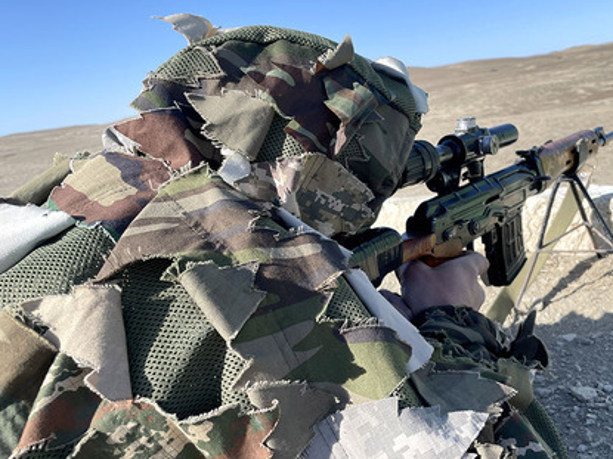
Input: Width across the rifle scope at 455,154, please.
Output: 8 cm
Input: Please tell me how long the helmet at 296,120 is.
Output: 28 cm
Input: How far apart, point to point, are the sniper rifle at 474,197 and the helmet at 296,120?
Output: 51 cm
